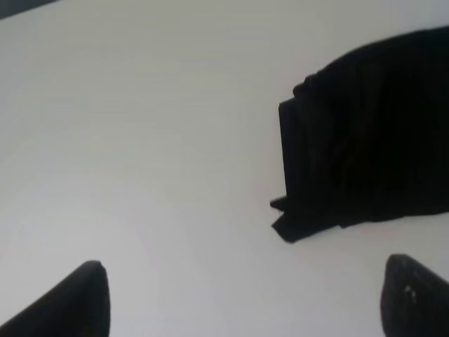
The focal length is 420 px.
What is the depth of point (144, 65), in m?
0.452
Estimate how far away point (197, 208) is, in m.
0.428
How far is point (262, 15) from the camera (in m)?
0.446
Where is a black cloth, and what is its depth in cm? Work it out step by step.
Pixel: (365, 121)
Edges: (360, 48), (360, 222)
Size in pixels = 222 - 48 = 174 px
Physical size ~ 17.0 cm
Distance = focal length * physical size / size in pixels = 420 * 17.0 / 174 = 41.0 cm
